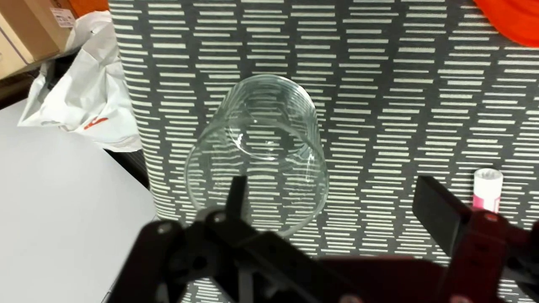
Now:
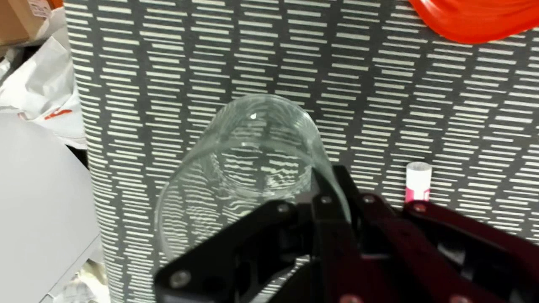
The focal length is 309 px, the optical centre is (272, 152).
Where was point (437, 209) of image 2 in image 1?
on the gripper
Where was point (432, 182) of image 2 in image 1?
[502, 187]
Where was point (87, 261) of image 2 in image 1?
hidden
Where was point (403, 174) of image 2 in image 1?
[470, 181]
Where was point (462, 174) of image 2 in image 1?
[534, 177]
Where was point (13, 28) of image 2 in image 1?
[44, 42]
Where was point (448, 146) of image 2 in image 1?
[520, 151]
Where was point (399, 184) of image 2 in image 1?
[465, 190]
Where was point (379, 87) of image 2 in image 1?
[444, 99]
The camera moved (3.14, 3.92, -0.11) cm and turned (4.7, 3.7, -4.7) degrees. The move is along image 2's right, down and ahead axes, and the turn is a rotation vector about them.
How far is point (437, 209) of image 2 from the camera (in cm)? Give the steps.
Match in image 1: it moves with the camera, so can't triangulate
Depth ≈ 11.9 cm
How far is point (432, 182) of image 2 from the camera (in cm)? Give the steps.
Match in image 1: (502, 187)
Lens distortion: small
Corrected for the turn = (502, 187) rotated by (-4.7, -3.7, 4.7) degrees = (471, 228)
Disparity in y = 228 - 182 = 46 px
Pixels from centre = 228 - 152 = 76 px
Depth = (focal length · move down - pixels from centre · move ahead) / disparity = (309 · 3.92 - 76 · (-0.11)) / 46 = (1211.28 - (-8.36)) / 46 = 1219.64 / 46 = 26.5 cm
